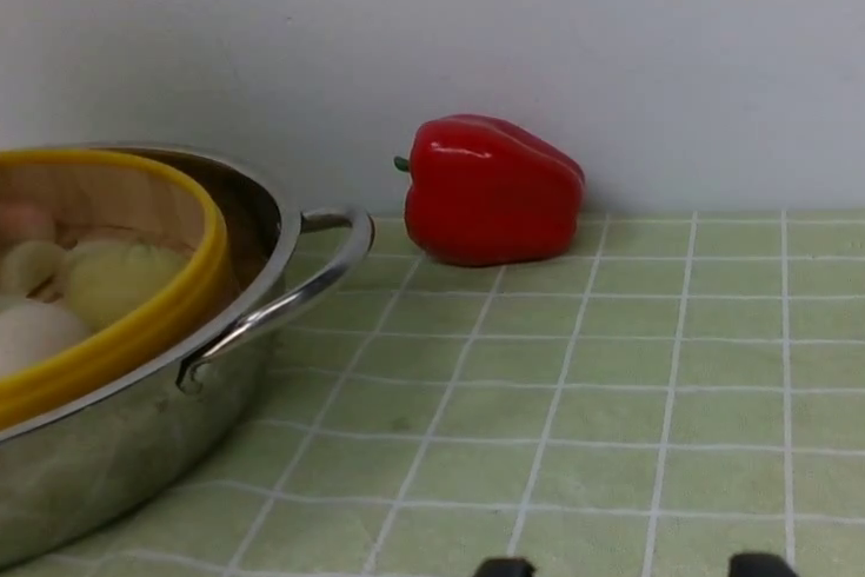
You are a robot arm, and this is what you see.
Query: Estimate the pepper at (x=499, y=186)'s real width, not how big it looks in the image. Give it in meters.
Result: 0.077
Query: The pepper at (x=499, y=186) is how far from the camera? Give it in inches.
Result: 17.9
